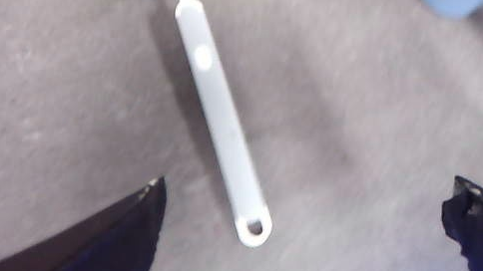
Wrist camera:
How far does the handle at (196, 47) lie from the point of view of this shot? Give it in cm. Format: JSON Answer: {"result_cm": 29.9}
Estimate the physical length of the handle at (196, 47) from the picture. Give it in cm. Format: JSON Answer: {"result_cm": 16.7}
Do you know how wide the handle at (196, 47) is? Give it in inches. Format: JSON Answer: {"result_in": 0.7}
